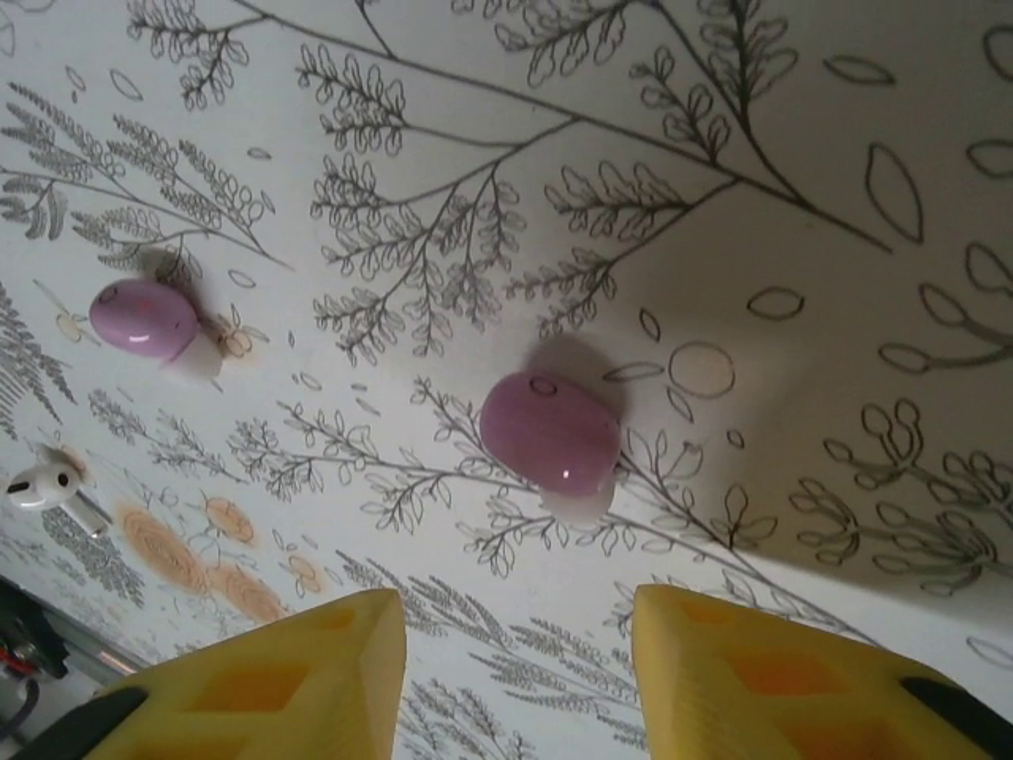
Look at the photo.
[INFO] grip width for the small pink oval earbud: 2 centimetres
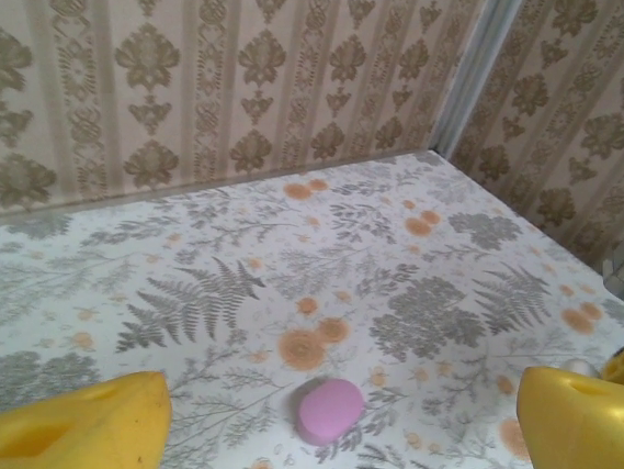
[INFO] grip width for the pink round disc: 6 centimetres
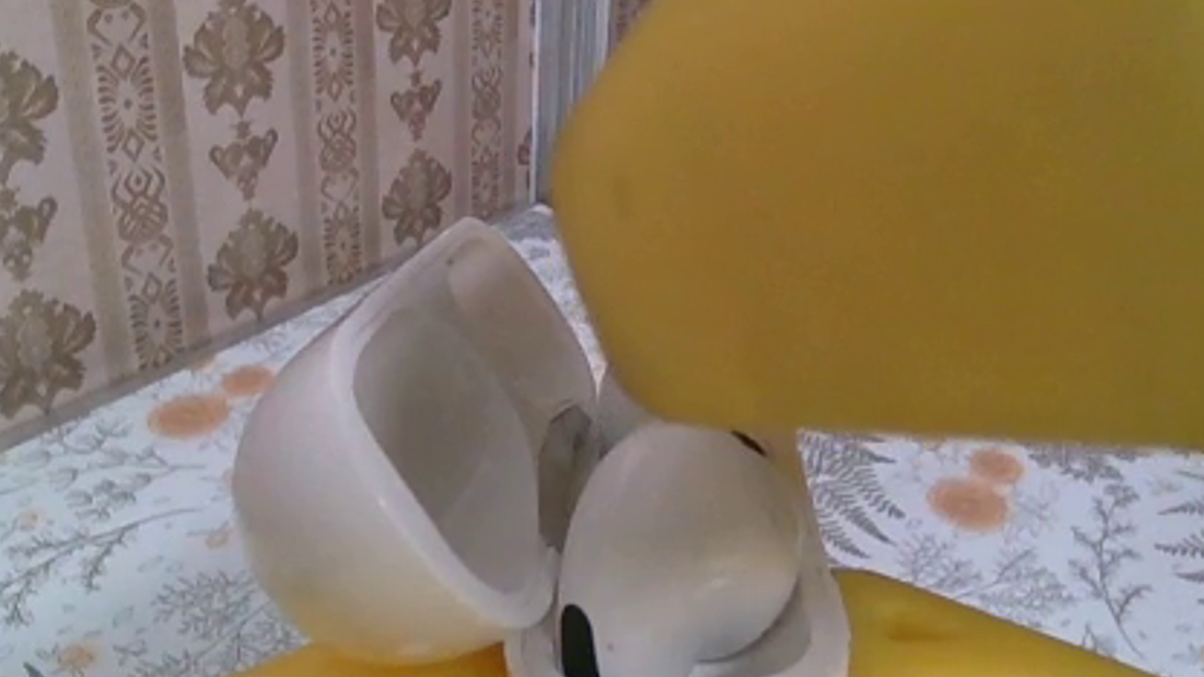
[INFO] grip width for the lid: 2 centimetres
